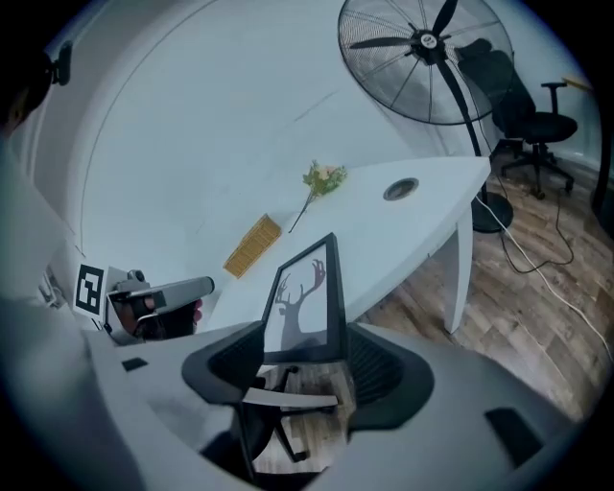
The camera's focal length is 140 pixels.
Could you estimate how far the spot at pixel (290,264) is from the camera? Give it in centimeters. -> 29.7 centimeters
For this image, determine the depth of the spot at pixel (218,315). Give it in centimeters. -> 50.0 centimeters
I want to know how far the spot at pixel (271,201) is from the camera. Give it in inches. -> 25.2 inches
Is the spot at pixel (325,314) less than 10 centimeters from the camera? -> no
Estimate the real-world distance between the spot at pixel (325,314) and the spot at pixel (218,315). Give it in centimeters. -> 55.5 centimeters
